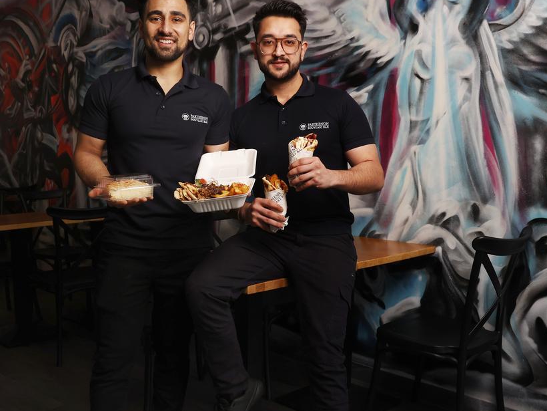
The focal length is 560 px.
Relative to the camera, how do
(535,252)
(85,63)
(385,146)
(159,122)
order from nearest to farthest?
1. (159,122)
2. (535,252)
3. (385,146)
4. (85,63)

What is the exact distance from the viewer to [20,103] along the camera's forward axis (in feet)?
19.0

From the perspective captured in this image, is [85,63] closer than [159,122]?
No

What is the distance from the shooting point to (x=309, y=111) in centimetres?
212

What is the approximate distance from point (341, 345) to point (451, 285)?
3.29 ft

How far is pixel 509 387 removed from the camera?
8.29 feet

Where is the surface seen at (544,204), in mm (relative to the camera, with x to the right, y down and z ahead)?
(1108, -5, 2384)

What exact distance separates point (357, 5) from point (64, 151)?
132 inches

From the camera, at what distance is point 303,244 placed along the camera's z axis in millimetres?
1989

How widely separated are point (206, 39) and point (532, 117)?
219 cm

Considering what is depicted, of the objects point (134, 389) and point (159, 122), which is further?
point (134, 389)

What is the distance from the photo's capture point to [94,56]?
4.74 m

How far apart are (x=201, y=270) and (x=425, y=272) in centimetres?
134

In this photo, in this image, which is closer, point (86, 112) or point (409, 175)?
point (86, 112)

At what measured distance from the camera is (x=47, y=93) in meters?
5.39

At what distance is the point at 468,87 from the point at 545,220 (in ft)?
2.17

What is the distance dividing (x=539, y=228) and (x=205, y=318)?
1473 mm

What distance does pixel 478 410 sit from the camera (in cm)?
259

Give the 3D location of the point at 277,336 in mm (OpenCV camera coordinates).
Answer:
(24, 789, 3382)

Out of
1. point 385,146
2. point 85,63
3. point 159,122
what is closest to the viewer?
point 159,122

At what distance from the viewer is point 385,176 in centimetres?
287

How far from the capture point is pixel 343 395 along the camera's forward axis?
1.86 meters

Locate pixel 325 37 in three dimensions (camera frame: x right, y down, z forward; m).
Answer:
(0.28, -0.91, 3.08)
